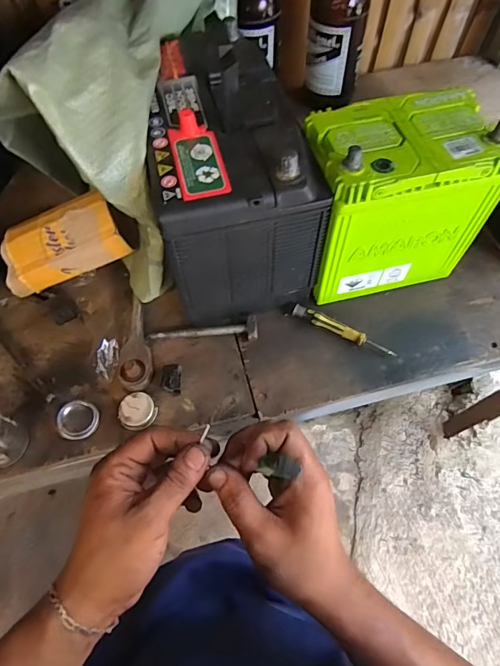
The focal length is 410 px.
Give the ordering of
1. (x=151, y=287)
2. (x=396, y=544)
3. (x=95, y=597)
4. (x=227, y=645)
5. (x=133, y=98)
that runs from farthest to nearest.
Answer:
(x=396, y=544) → (x=151, y=287) → (x=133, y=98) → (x=227, y=645) → (x=95, y=597)

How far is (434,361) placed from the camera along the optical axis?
51.7cm

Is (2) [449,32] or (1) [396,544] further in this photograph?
(1) [396,544]

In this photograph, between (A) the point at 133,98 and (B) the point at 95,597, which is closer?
(B) the point at 95,597

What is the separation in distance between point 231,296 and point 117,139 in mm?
204

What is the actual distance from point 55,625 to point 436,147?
0.501m

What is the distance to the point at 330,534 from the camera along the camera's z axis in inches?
11.23

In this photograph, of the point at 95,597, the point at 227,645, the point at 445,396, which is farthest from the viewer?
the point at 445,396

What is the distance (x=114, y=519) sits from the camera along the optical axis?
0.264 meters

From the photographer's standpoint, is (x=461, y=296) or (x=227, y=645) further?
(x=461, y=296)

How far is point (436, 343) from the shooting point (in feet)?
1.741

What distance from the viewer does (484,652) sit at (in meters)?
1.109

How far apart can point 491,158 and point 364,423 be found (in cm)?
120.0

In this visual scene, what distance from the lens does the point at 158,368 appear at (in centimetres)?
51.7

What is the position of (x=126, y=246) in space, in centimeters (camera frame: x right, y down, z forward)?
(-15.4, -10.8, 51.1)

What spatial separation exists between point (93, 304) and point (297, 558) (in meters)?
0.415

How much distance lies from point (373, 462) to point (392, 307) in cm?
98.9

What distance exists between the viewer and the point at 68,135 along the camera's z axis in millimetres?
377

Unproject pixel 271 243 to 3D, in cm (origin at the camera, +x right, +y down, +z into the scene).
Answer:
(2.3, -9.5, 43.4)

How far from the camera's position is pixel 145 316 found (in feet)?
1.813

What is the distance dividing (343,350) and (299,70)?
1.877 ft

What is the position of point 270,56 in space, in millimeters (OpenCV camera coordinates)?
(34, -454, 674)

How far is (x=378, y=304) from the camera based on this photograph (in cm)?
55.8
